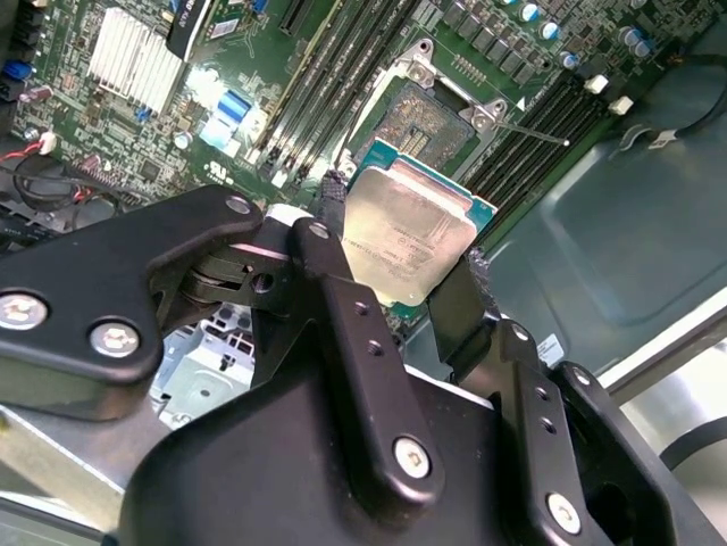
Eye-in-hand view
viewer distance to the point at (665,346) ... 6.5 in
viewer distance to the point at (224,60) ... 10.1 in
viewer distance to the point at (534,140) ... 10.7 in
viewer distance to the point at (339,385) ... 2.8 in
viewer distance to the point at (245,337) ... 12.0 in
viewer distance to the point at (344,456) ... 2.5 in
